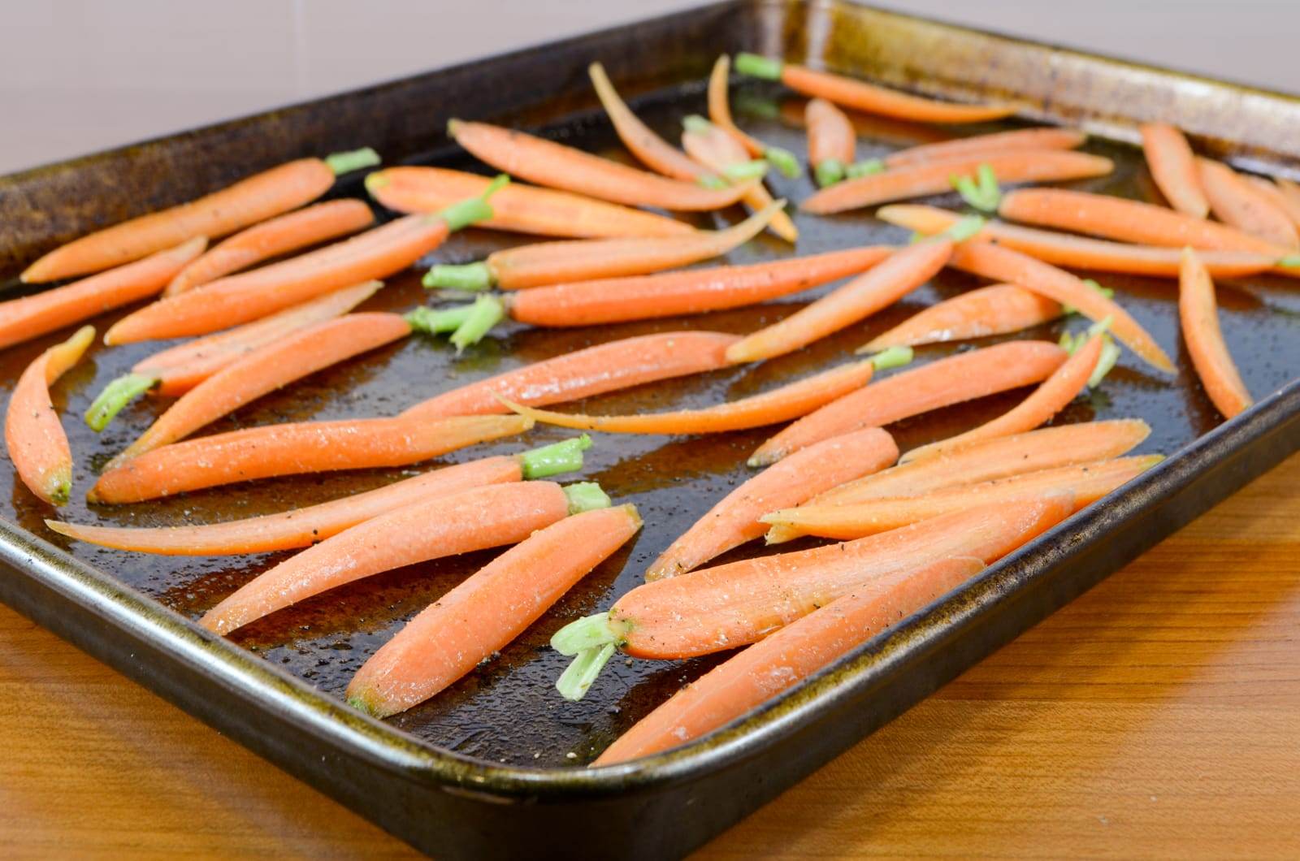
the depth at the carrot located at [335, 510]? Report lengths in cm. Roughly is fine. ~58 centimeters.
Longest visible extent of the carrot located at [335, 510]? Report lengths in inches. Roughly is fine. ~5 inches.
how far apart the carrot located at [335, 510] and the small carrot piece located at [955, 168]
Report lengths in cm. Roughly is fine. ~32 centimeters.
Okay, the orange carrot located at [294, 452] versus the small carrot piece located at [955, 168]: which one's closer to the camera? The orange carrot.
